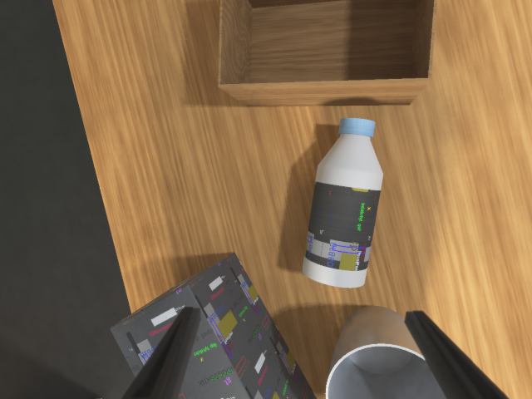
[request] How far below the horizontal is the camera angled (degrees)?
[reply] 75 degrees
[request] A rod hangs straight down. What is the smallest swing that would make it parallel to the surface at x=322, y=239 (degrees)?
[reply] 63 degrees
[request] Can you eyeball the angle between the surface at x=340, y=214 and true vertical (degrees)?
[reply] 86 degrees
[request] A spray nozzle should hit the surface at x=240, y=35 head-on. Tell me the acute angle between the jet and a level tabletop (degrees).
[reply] 0 degrees
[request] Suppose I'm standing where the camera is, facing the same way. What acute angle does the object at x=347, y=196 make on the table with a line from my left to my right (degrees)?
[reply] 82 degrees
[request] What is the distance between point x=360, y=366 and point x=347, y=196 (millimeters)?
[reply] 182mm
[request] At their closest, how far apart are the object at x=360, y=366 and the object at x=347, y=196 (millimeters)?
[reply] 29mm
